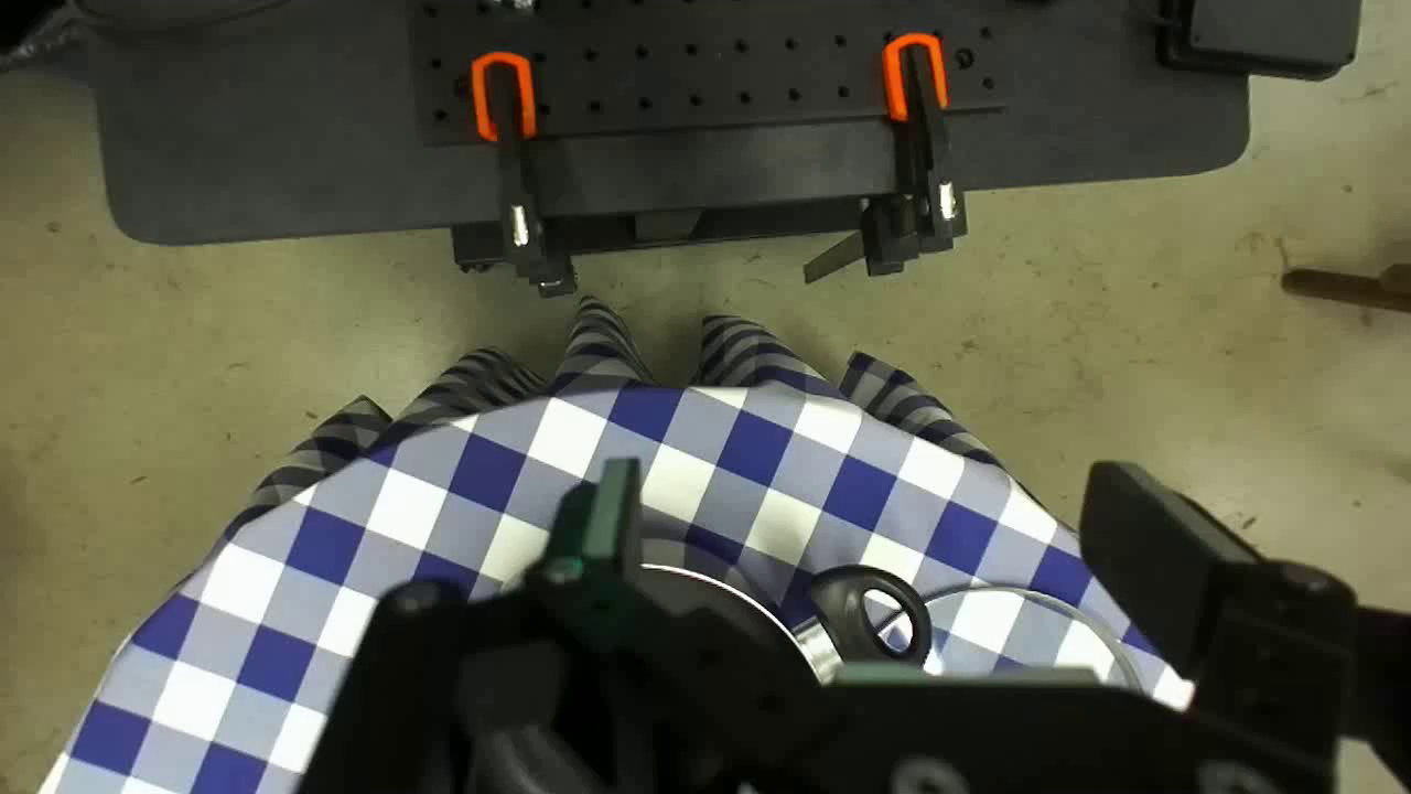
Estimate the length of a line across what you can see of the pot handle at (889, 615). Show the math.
Real span ≈ 7.4 cm
Opposite edges: (817, 610), (929, 619)
Apparent span = √((929 - 817)² + (619 - 610)²) = 112 px
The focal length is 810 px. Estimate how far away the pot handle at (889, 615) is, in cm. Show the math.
Depth = focal length · real span / apparent span = 810 · 7.4 / 112 = 53.5 cm
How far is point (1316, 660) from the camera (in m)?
0.09
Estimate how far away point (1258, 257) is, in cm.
140.2
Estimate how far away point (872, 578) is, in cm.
53.0
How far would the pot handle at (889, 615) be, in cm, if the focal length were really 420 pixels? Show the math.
Depth = focal length · real span / apparent span = 420 · 7.4 / 112 = 27.8 cm
